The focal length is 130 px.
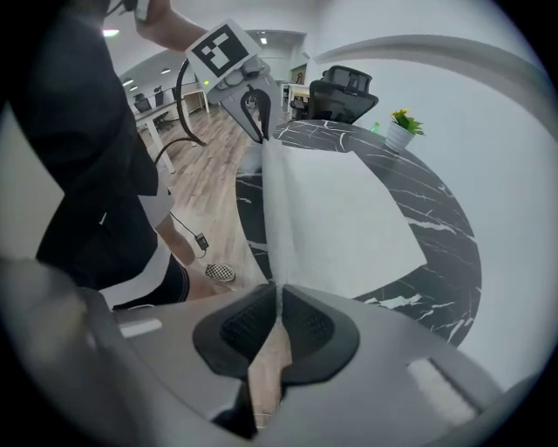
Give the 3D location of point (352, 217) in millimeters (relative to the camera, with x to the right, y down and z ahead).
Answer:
(108, -3, 187)

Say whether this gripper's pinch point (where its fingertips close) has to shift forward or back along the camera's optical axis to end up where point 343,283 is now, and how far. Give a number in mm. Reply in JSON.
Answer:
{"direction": "forward", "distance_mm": 28}

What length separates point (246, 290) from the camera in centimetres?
9.1

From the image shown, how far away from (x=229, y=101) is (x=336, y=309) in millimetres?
278

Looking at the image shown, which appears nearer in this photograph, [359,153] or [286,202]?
[286,202]

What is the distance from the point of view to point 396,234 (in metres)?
0.174

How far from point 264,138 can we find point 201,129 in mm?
3027

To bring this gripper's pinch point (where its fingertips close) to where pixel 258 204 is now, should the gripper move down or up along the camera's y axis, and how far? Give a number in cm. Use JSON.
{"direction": "up", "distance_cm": 7.5}

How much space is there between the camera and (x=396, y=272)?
0.139m

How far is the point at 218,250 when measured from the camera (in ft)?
2.856

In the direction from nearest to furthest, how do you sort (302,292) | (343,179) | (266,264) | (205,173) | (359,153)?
(302,292)
(266,264)
(343,179)
(359,153)
(205,173)

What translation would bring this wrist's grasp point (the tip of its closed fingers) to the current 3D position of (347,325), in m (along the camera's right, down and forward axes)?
(0.038, -0.003, -0.058)

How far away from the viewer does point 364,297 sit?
4.90 inches

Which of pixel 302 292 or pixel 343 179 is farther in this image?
pixel 343 179

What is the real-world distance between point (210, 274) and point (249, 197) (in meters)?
0.752

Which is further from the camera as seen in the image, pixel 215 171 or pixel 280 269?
pixel 215 171

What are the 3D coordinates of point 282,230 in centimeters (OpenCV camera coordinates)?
(0.1, 1.1, 14.2)

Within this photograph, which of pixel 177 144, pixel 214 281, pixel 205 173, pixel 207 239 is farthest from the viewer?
pixel 177 144

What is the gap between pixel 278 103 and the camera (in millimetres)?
182

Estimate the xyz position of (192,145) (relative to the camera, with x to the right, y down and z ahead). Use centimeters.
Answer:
(-145.5, -120.7, 172.4)

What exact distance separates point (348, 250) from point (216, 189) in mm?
1307

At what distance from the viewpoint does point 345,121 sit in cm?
94.6

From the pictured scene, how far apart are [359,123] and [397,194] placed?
1.071m

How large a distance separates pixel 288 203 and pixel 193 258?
0.704 m

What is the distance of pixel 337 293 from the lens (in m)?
0.135

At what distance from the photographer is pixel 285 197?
175 mm

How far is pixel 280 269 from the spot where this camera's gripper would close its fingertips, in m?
0.015
